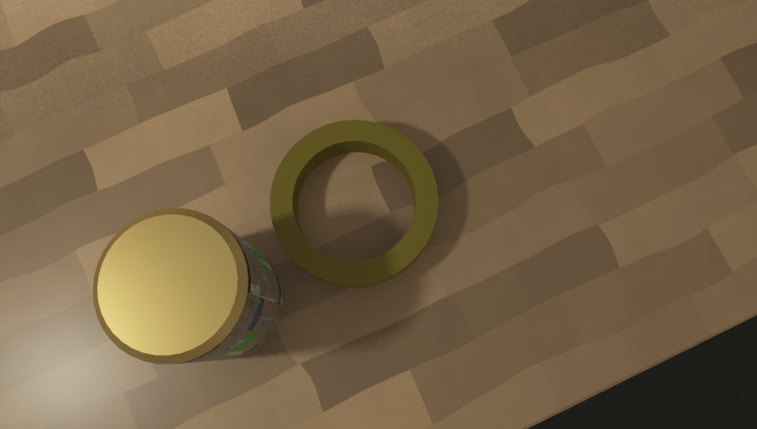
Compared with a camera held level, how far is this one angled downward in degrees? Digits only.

78

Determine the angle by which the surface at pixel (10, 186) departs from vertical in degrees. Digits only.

90

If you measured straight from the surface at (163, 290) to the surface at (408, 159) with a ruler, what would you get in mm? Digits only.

170

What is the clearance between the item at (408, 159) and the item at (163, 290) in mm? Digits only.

12

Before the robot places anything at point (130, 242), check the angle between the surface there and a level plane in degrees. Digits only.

0

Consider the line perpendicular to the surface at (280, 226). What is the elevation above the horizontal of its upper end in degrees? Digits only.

90

